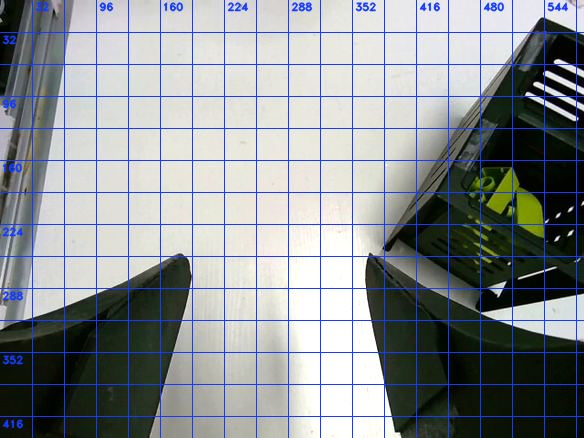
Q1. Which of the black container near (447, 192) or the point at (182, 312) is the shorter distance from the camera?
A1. The point at (182, 312).

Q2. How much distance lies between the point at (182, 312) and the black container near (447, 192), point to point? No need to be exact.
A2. ~17 cm.

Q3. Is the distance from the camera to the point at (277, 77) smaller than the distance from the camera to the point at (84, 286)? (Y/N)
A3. N.

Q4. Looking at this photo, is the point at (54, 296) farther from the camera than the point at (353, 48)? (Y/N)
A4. N.

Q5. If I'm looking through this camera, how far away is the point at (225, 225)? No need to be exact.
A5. ~35 cm.

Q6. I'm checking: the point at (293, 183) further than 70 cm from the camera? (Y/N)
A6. N.

